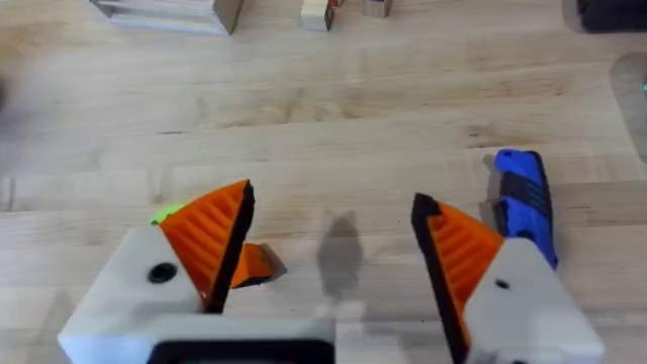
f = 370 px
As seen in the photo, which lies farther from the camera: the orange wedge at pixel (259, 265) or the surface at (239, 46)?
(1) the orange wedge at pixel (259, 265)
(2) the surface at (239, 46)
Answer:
2
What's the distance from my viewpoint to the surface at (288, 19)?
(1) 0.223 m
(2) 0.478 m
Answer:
2
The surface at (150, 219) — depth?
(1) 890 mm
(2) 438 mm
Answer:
2
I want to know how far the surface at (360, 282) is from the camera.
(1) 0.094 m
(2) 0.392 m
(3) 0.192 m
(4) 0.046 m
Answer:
2
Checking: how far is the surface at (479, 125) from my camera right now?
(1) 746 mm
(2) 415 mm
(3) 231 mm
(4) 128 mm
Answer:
2
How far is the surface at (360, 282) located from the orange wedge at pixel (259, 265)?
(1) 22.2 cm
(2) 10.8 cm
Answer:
2
